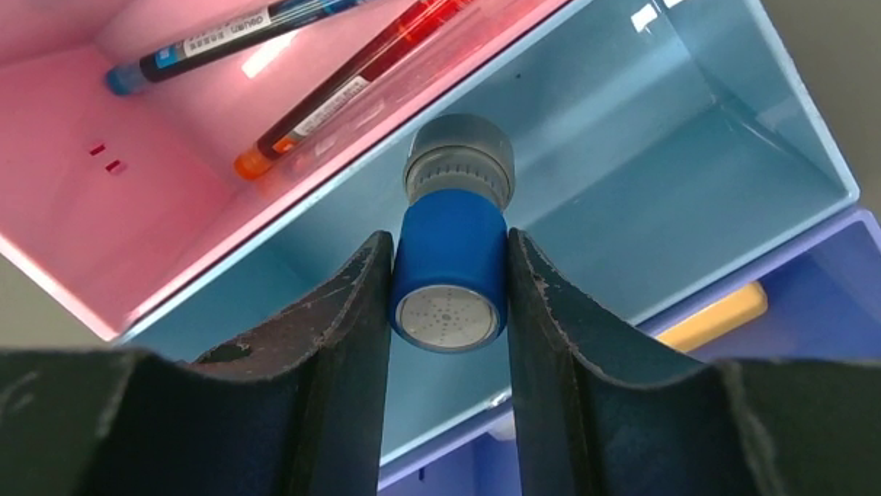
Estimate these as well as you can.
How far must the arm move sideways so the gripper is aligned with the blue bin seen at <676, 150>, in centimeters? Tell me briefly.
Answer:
7.1 centimeters to the right, approximately.
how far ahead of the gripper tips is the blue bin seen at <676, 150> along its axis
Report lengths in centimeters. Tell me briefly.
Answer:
That'd be 4.0 centimeters.
